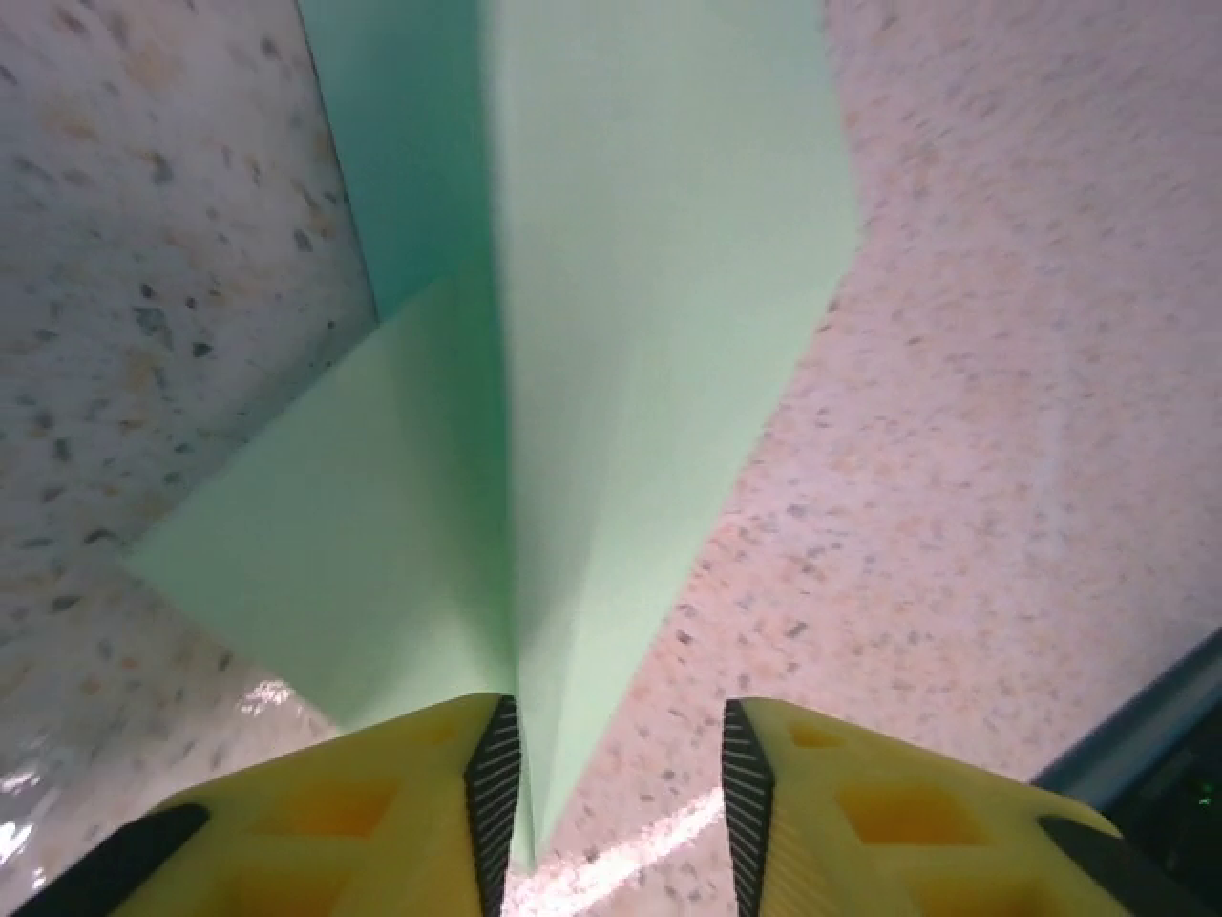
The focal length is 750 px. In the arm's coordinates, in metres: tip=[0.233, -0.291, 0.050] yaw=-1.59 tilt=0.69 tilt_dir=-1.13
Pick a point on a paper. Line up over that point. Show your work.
Paper: pixel (482, 511)
Where the gripper would land: (487, 630)
Gap right in the image: about 0.000 m
Gap up in the image: about 0.021 m
Image right, in the arm's axes = (cos(yaw), sin(yaw)) = (cos(-1.59), sin(-1.59)) = (-0.019, -1.000)
Image up, in the arm's axes = (-sin(yaw), cos(yaw)) = (1.000, -0.019)
Move = gap right * image right + gap up * image up = 0.000 * (-0.019, -1.000) + 0.021 * (1.000, -0.019) = (0.021, 0.000) m
New position = tip + move = (0.233, -0.291) + (0.021, 0.000) = (0.254, -0.291) m
Length of the move = sqrt(0.021^2 + 0.000^2) = 0.021 m
Already lined up (within 0.02 m)? 0.021 >= 0.02, so no
